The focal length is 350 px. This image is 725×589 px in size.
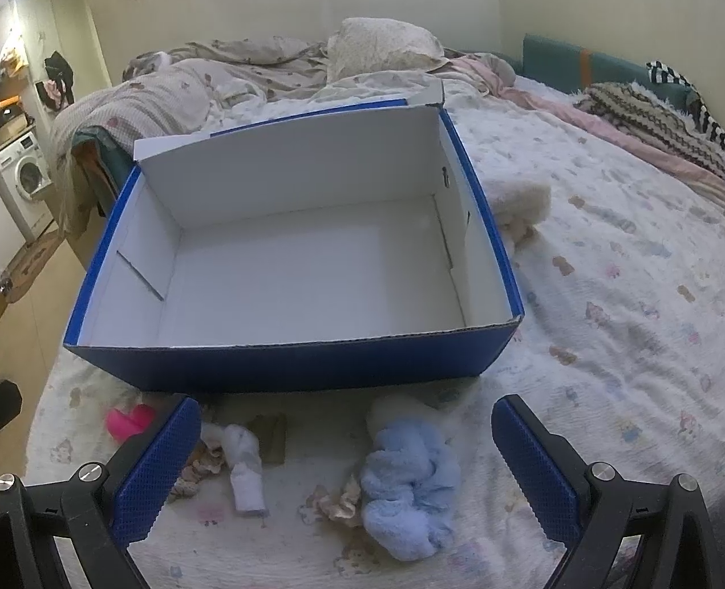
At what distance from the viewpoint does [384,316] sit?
32.5 centimetres

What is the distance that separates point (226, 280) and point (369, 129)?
21.9cm

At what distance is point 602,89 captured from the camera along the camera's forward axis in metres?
0.77

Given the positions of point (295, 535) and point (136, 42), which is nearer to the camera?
point (295, 535)

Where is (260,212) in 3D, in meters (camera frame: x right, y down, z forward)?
(-0.122, -0.099, 0.402)

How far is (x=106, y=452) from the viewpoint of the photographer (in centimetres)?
24.1

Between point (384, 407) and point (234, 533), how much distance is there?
0.15 meters

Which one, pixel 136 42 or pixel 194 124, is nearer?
pixel 194 124

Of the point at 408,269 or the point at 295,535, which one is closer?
the point at 295,535

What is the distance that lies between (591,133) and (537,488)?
3.080 feet

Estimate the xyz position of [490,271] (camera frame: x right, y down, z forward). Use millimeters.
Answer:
(88, -16, 229)

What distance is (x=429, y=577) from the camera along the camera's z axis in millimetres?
168

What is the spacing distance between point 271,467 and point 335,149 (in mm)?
300

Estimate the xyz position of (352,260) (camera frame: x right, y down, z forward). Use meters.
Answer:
(-0.010, -0.035, 0.360)

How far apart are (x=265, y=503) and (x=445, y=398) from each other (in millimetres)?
164

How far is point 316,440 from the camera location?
10.08 inches

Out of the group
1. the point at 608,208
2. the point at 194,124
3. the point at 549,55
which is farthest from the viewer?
the point at 549,55

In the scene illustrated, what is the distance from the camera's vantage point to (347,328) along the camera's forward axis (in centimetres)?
32.0

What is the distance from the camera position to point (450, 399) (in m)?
0.27

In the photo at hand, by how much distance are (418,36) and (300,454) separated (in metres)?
1.35

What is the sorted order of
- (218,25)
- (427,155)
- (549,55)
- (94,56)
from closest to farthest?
(427,155) < (549,55) < (218,25) < (94,56)

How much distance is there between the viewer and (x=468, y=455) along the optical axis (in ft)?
0.76

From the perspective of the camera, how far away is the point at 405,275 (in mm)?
345
